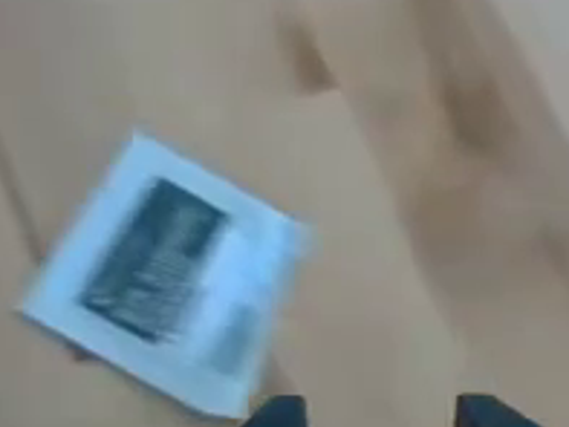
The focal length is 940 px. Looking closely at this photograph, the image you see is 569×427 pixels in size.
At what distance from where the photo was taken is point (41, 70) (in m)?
0.231

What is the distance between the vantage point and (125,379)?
212 mm

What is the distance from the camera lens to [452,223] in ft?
0.797

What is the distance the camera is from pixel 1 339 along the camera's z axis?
0.209 m

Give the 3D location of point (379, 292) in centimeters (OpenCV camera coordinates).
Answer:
(2.4, 2.0, 23.2)

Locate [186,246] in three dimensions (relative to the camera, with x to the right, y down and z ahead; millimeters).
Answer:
(-23, 8, 224)

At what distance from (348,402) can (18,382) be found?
0.248ft

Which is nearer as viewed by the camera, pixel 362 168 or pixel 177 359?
pixel 177 359

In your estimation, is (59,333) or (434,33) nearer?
(59,333)

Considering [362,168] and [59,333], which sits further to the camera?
[362,168]

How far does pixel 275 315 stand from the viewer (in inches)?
8.83

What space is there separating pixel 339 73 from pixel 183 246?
6.3 cm

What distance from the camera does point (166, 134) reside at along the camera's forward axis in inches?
9.17

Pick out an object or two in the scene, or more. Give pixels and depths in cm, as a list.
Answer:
- white packet (163,269): 22.1 cm

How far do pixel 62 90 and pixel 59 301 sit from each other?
0.052m

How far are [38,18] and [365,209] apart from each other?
0.303ft

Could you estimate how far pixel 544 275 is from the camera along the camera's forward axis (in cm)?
24.4

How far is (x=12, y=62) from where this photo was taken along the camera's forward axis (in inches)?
9.06
